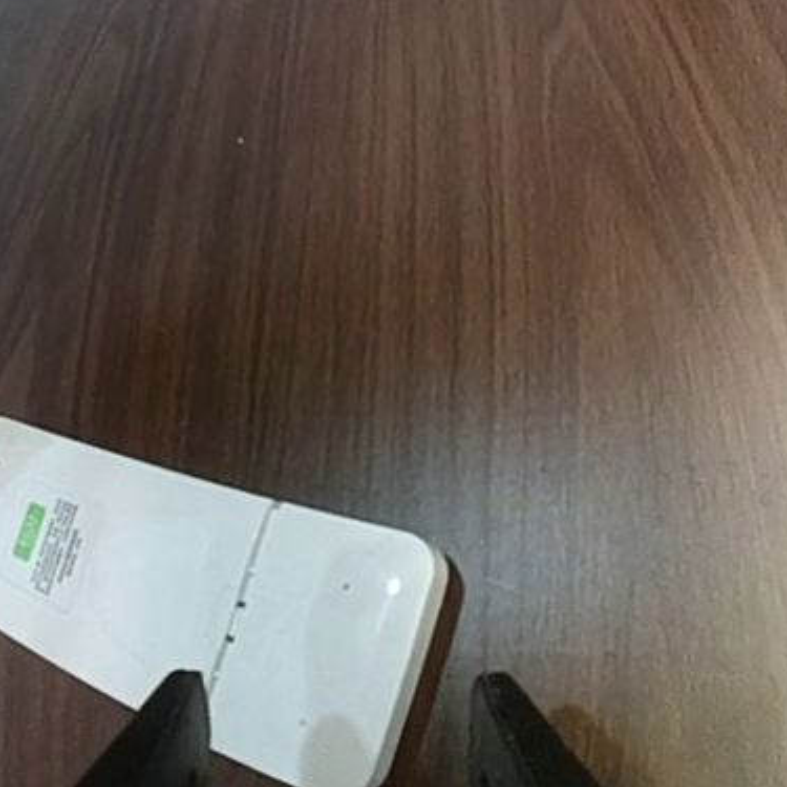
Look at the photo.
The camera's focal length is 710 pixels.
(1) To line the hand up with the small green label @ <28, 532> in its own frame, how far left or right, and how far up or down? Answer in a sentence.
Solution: The gripper should go 8.3 cm to the left and 3.1 cm down.
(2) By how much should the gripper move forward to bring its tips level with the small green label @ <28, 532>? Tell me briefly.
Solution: Around 7.2 cm forward.
